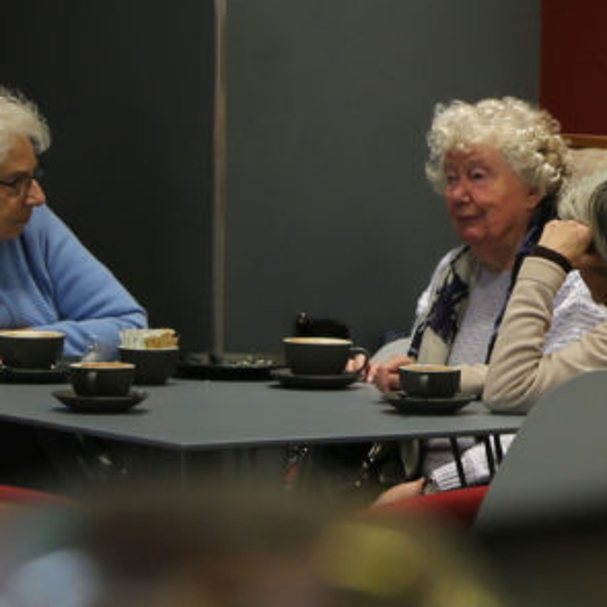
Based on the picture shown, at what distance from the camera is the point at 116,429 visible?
777 centimetres

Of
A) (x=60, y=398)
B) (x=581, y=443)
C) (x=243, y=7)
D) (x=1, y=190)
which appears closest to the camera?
(x=581, y=443)

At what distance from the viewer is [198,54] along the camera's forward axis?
42.4 ft

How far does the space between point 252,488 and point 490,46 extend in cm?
1312

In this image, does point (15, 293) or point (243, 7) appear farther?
point (243, 7)

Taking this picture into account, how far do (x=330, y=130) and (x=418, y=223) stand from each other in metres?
0.45

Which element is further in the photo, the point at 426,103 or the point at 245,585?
the point at 426,103

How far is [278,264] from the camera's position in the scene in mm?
13031

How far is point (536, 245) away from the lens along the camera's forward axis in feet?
30.1

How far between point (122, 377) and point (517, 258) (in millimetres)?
1732

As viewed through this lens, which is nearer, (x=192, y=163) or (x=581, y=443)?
(x=581, y=443)

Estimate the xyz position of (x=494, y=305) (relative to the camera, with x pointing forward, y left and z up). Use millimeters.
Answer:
(9795, -409, -4)

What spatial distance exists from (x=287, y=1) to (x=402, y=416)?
4.81 meters

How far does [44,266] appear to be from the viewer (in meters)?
10.4

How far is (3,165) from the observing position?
9899mm

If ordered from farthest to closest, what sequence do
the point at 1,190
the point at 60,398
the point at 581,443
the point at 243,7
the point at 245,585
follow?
the point at 243,7 → the point at 1,190 → the point at 60,398 → the point at 581,443 → the point at 245,585

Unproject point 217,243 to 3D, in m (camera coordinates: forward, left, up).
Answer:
(12.88, 0.24, 0.17)

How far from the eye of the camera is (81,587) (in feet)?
1.87

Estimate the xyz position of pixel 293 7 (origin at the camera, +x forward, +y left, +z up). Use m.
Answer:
(12.98, 0.03, 0.84)

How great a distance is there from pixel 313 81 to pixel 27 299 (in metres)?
3.04

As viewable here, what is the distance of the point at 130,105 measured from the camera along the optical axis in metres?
13.3

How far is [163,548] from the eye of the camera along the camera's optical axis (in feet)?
1.91

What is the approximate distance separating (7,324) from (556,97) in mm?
4283
